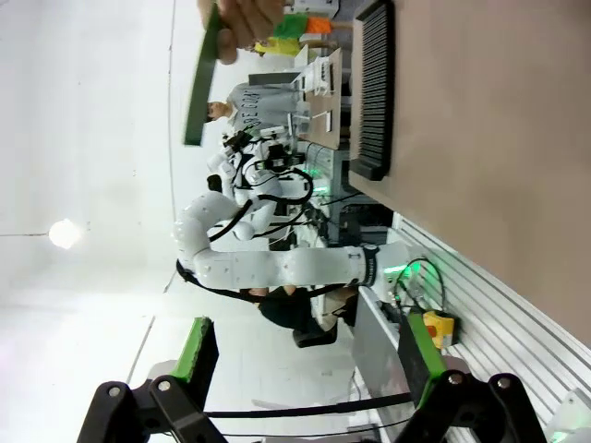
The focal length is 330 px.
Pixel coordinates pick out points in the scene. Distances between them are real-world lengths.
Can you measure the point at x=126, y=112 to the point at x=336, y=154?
4.14 m
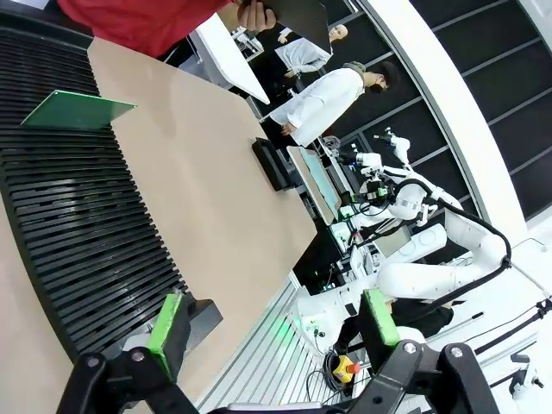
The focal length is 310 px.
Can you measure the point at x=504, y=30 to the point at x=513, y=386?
5.66 m
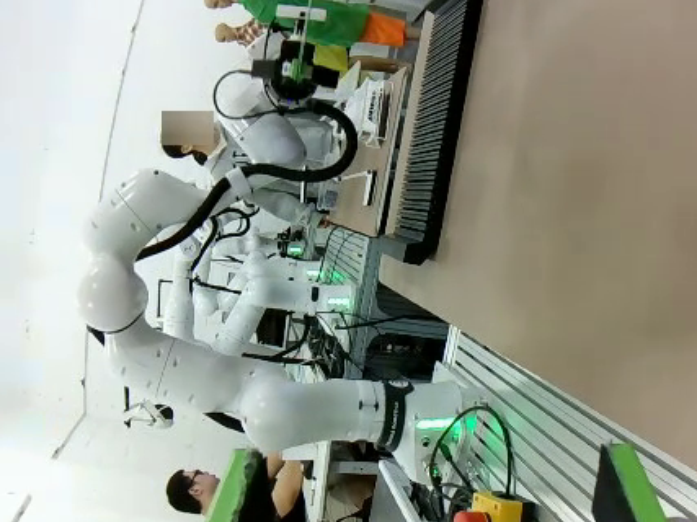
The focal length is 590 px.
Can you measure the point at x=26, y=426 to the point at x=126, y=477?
1.25 m
